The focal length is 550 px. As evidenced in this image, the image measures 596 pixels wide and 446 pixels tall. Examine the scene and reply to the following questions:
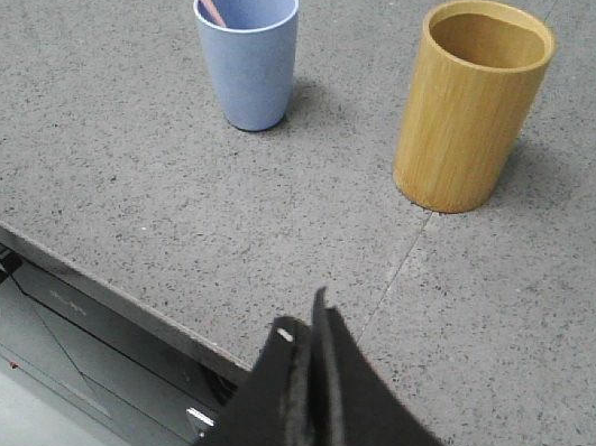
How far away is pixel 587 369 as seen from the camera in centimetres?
34.4

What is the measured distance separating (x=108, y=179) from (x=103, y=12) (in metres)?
0.256

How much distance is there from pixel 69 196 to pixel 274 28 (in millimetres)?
202

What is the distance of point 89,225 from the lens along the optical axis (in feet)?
1.348

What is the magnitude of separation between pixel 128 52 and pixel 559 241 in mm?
430

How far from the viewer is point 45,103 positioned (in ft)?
1.635

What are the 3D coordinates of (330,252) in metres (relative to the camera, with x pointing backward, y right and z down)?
(-0.397, 0.023, 0.021)

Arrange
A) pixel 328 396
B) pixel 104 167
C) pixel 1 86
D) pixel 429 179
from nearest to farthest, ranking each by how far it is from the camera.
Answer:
1. pixel 328 396
2. pixel 429 179
3. pixel 104 167
4. pixel 1 86

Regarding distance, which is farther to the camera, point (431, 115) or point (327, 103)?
point (327, 103)

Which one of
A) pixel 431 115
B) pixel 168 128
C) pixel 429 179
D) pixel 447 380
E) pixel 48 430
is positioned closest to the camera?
pixel 447 380

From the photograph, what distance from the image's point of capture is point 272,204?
1.395 feet

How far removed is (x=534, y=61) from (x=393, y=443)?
34.8cm

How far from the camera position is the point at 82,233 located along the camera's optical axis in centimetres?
40.6

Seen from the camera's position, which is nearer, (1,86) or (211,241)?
(211,241)

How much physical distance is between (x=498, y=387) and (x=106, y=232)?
0.935 feet

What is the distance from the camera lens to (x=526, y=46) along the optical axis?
363 mm

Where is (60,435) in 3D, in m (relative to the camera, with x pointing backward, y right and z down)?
(-1.141, -0.481, 0.429)

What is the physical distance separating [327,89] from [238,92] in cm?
11.3

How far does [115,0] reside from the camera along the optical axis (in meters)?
0.611

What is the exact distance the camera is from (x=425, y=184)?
0.406m

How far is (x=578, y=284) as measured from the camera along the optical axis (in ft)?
1.258

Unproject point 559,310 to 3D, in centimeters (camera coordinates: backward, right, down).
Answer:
(-37.0, 17.3, 5.8)

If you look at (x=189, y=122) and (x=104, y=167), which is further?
(x=189, y=122)
